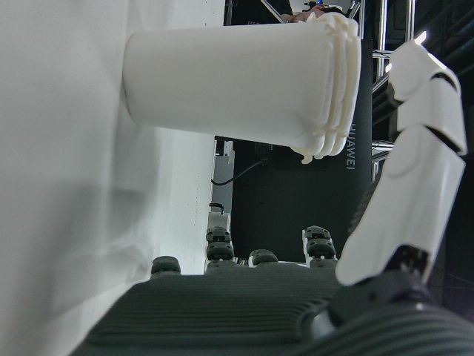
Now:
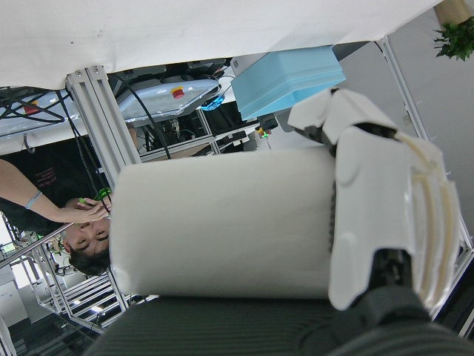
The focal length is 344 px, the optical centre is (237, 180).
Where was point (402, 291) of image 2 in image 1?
on the gripper
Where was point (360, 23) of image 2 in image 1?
out of view
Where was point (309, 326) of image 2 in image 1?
on the gripper
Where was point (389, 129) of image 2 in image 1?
on the gripper
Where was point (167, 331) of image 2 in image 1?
on the gripper
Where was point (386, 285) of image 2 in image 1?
on the gripper
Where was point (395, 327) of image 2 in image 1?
on the gripper
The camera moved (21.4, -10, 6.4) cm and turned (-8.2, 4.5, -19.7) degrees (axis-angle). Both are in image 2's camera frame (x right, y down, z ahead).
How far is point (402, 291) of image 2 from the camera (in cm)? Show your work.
In image 1: it moves with the camera, so can't triangulate
Depth ≈ 8.4 cm
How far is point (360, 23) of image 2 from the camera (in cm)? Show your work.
In image 1: out of view, so can't triangulate
Depth ≈ 84.0 cm
